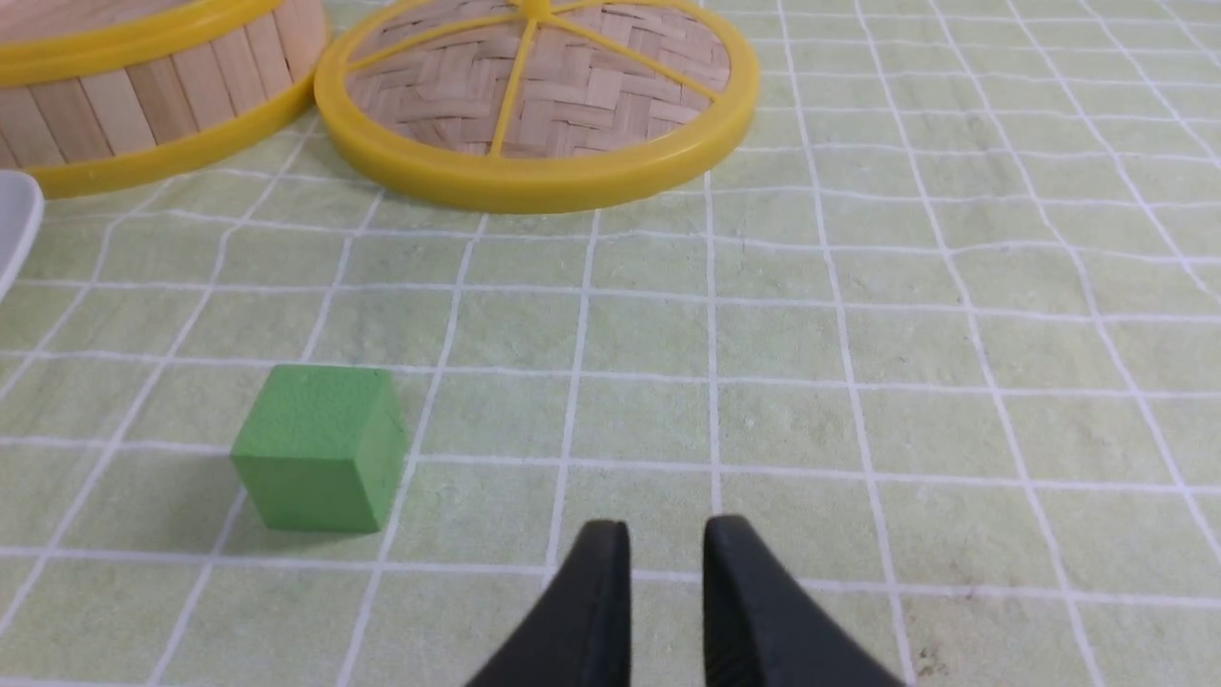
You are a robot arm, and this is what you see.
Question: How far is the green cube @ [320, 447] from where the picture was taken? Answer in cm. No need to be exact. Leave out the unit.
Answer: 23

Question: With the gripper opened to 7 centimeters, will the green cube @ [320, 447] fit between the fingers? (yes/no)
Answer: yes

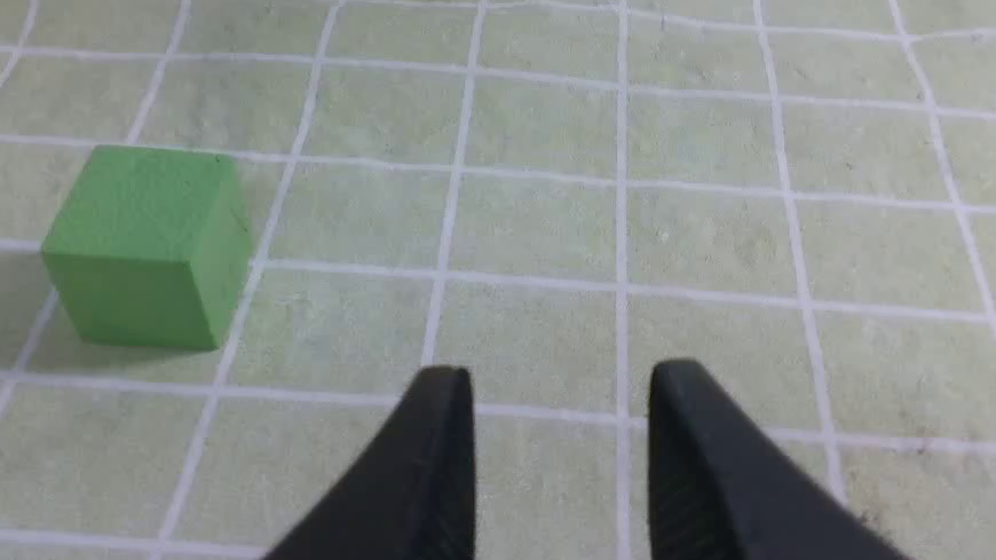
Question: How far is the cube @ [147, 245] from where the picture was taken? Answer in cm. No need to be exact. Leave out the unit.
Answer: 23

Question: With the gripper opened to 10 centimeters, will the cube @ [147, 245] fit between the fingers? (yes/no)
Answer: yes

